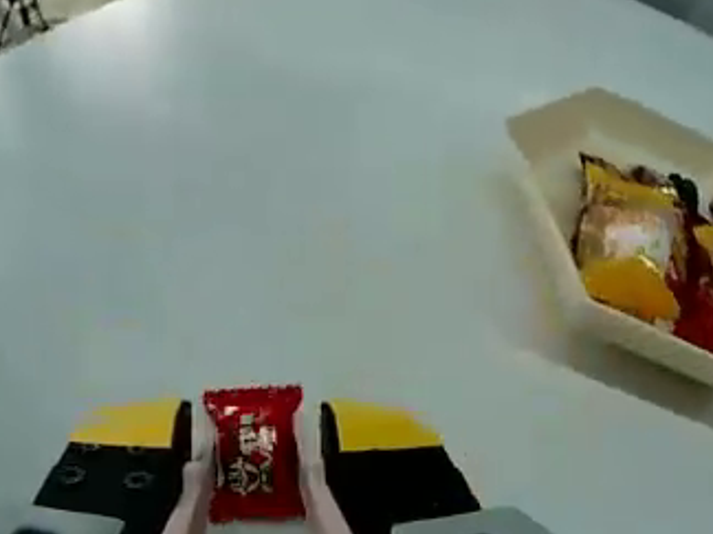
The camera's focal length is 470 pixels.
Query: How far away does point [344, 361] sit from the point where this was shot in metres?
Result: 0.169 m
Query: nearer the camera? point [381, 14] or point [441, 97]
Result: Point [441, 97]
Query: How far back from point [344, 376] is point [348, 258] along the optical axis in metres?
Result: 0.036 m
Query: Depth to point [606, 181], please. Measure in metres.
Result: 0.199 m
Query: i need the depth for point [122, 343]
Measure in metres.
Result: 0.159 m
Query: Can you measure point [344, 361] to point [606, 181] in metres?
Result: 0.146 m
